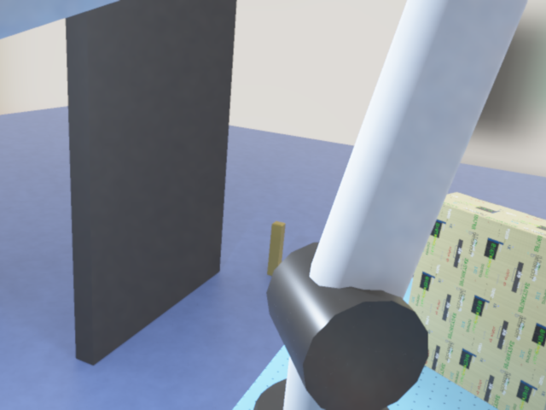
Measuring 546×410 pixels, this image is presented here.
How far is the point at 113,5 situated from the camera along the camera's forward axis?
136.8cm

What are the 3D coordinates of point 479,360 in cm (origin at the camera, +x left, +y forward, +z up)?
(-22.8, 60.6, -17.1)

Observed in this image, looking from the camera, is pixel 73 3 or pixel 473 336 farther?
pixel 473 336

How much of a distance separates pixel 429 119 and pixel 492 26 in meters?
0.07

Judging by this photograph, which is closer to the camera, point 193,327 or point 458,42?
point 458,42

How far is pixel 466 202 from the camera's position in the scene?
2.044 ft

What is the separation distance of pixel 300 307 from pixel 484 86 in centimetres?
21.6

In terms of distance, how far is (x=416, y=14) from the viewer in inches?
15.39

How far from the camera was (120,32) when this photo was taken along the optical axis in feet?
4.63

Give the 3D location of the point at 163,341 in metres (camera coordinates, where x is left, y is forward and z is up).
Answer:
(0.360, 1.762, -0.447)

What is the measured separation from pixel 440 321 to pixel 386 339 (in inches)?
9.62

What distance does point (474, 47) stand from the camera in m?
0.38

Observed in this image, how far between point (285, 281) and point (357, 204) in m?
0.11

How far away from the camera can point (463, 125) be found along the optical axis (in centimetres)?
39.8

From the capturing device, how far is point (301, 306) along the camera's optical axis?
438mm

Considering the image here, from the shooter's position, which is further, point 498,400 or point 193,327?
point 193,327

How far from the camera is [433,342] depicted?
64.8 centimetres
